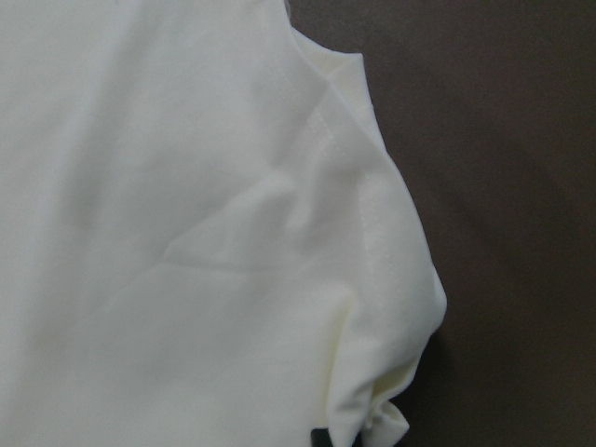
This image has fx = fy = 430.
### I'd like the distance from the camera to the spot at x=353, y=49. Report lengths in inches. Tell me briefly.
From the lens, the spot at x=353, y=49 is about 7.5 in away.

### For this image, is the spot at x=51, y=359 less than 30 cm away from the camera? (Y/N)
Y

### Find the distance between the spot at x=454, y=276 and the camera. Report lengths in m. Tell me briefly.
The camera is separated from the spot at x=454, y=276 by 0.174 m.

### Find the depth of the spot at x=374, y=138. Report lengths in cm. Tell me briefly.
Relative to the camera, the spot at x=374, y=138 sits at a depth of 17.9 cm.

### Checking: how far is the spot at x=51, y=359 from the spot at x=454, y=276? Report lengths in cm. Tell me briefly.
Between the spot at x=51, y=359 and the spot at x=454, y=276, the distance is 17.8 cm.

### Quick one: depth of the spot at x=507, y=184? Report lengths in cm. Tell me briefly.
The distance from the camera to the spot at x=507, y=184 is 17.4 cm.

